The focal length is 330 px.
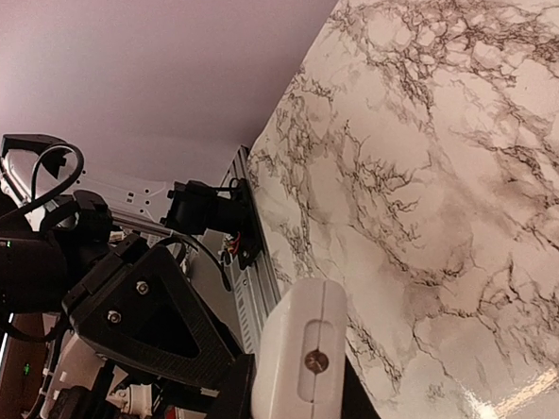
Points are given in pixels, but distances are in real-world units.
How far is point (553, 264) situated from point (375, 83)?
290 millimetres

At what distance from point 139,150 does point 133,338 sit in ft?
2.16

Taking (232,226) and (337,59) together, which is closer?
(337,59)

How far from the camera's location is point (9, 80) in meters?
0.50

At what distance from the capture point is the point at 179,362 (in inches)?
4.78

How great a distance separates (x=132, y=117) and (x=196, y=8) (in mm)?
271

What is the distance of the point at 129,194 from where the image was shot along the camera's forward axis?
475mm

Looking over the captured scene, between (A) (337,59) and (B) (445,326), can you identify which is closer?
(B) (445,326)

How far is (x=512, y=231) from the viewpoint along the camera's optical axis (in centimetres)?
18.7

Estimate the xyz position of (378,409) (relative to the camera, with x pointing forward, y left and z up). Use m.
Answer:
(0.063, -0.023, -0.046)

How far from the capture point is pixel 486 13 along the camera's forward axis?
229 mm

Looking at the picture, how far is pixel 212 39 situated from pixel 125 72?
7.58 inches

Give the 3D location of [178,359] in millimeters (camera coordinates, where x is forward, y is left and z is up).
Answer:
(123, 42, -63)

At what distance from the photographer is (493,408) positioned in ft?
0.52

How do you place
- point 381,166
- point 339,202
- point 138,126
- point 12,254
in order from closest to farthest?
point 12,254, point 381,166, point 339,202, point 138,126

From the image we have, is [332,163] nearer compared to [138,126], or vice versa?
[332,163]

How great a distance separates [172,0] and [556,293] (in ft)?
2.24

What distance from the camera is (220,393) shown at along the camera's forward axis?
0.07 m

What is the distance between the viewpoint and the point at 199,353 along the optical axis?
0.412 ft

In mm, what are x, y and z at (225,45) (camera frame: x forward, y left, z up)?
(582, 108, 323)

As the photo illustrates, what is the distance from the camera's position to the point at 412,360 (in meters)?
0.23

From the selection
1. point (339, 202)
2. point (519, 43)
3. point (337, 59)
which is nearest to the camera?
point (519, 43)

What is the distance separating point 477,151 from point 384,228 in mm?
115
